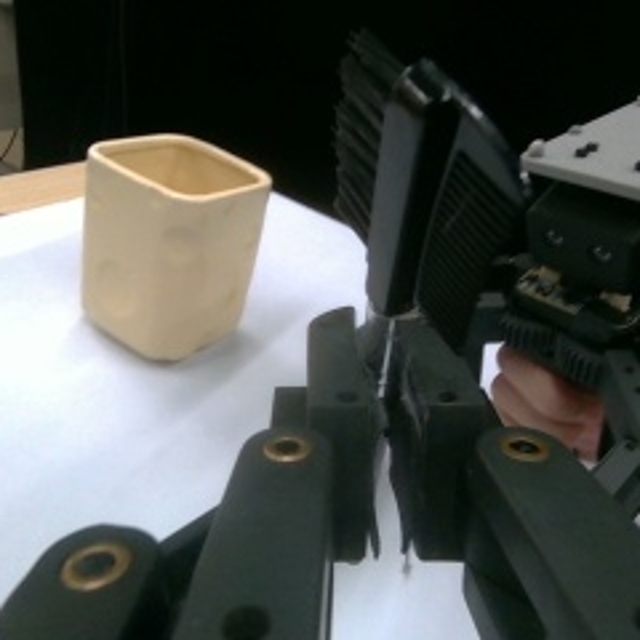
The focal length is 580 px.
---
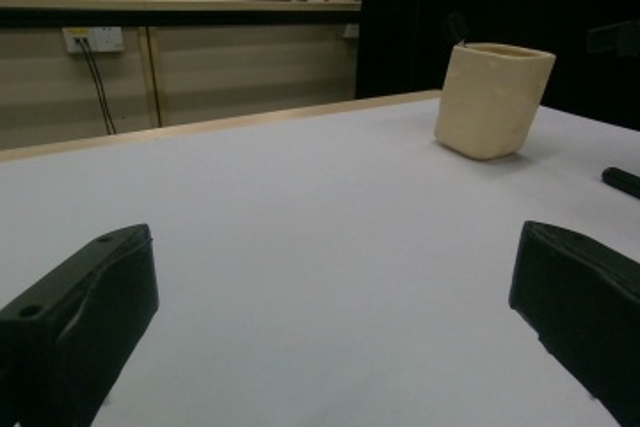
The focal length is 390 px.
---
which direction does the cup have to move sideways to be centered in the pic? Left
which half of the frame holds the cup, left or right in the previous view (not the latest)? Left
